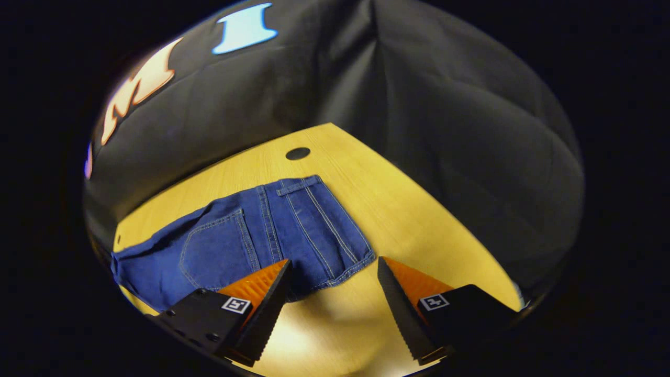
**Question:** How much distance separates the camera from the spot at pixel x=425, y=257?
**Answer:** Maybe 158 millimetres.

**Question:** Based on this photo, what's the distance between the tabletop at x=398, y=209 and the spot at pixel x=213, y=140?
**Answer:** 470 millimetres or so.

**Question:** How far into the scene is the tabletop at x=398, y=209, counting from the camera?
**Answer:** The depth is 218 millimetres.

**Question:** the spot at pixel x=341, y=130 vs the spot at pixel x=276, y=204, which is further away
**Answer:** That would be the spot at pixel x=341, y=130.

